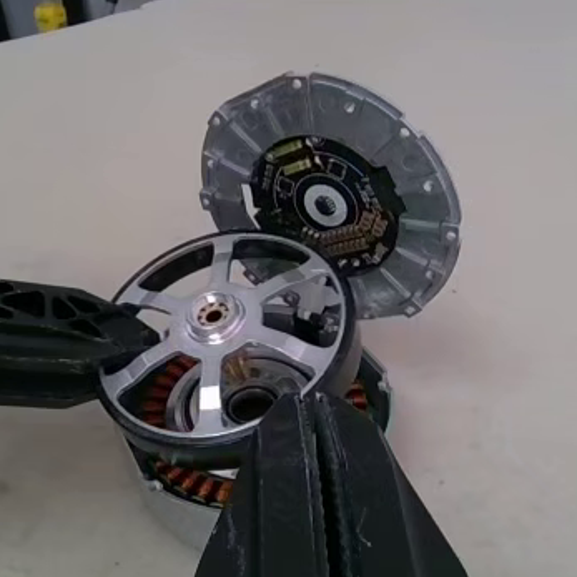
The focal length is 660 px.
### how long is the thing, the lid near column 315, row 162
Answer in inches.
3.5

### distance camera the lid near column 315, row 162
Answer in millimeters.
212

